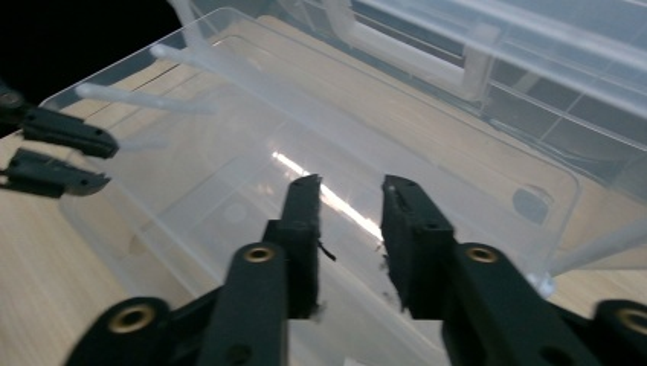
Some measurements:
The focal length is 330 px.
the box floor at x=229, y=199 camera distance ... 369 millimeters.
pixel x=328, y=160 depth value ... 404 millimeters.
front-most of pixel x=431, y=218, pixel x=299, y=340 ... Pixel x=431, y=218.
spatial distance pixel x=321, y=342 to the box floor at x=229, y=199 ... 178 millimeters.
depth reading for pixel x=321, y=342 ... 286 millimeters.
estimated depth of pixel x=19, y=212 ... 352 millimeters.
distance camera to pixel x=334, y=182 ... 386 millimeters.
distance pixel x=19, y=212 to pixel x=328, y=160 ... 341 millimeters.
